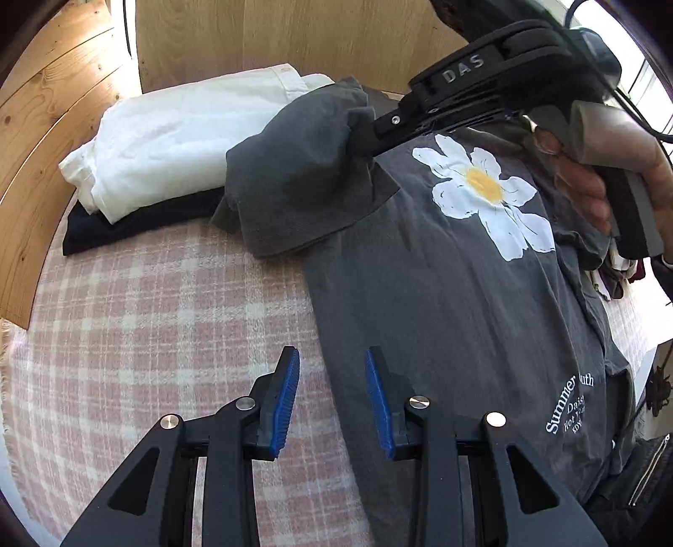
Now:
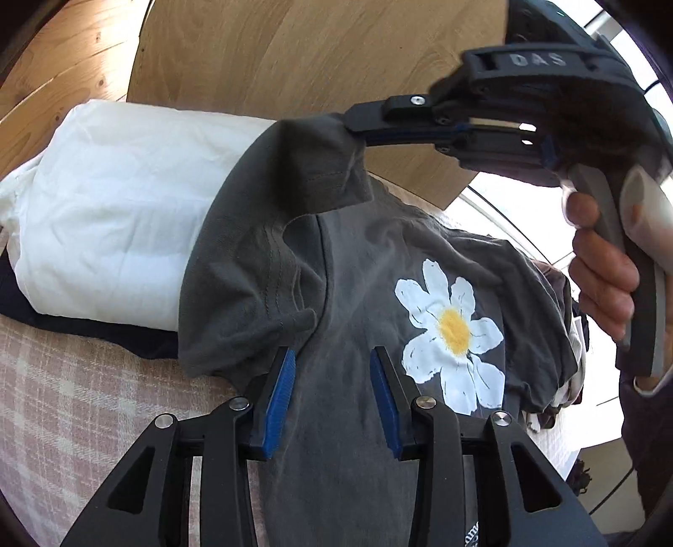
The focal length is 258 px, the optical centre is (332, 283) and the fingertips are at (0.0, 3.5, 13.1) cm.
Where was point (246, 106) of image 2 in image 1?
[245, 65]
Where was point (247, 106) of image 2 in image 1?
[246, 64]
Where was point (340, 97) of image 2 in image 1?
[316, 38]
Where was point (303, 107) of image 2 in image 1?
[291, 54]
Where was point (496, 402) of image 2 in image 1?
[547, 246]
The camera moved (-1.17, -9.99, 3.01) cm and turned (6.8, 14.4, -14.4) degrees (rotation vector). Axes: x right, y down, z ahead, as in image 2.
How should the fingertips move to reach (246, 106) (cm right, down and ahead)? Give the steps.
Match in image 1: (245, 65)
Lens distortion: too large to triangulate
Depth by eye ≈ 22.3 cm
Right of the camera ≈ -9.5 cm
Down from the camera ≈ -19.5 cm
From the fingertips = (right, down, depth) − fingertips = (-9.5, -19.5, 22.3) − (0.0, 3.5, 13.1) = (-9.5, -23.0, 9.2) cm
Is that point where the fingertips would close? no
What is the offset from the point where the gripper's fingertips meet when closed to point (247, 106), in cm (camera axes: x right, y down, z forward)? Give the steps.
Match in image 1: (246, 64)
Lens distortion: too large to triangulate
Depth by eye ≈ 22.3 cm
Right of the camera ≈ -9.3 cm
Down from the camera ≈ -19.5 cm
From the fingertips = (right, down, depth) − fingertips = (-9.3, -19.5, 22.3) − (0.0, 3.5, 13.1) = (-9.3, -23.0, 9.2) cm
Is that point where the fingertips would close? no
